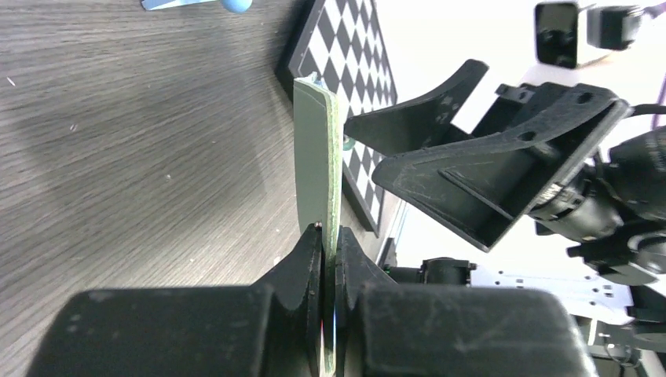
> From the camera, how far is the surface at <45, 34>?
about 13.8 cm
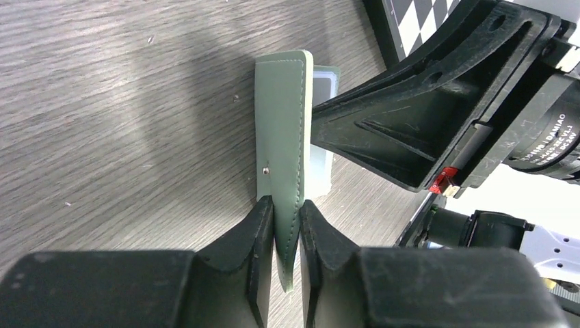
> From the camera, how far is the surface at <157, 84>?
about 13.6 cm
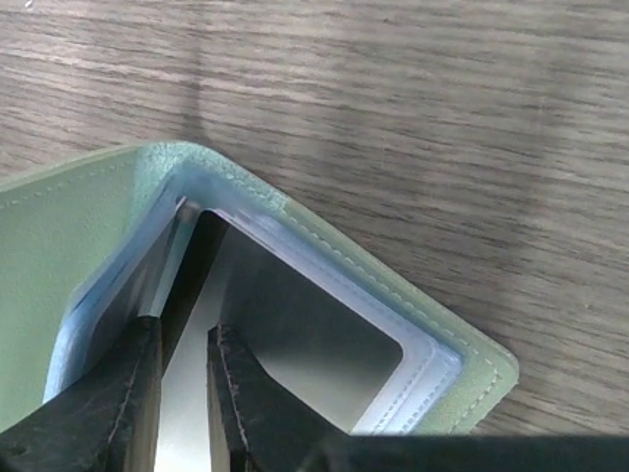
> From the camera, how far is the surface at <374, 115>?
about 13.0 cm
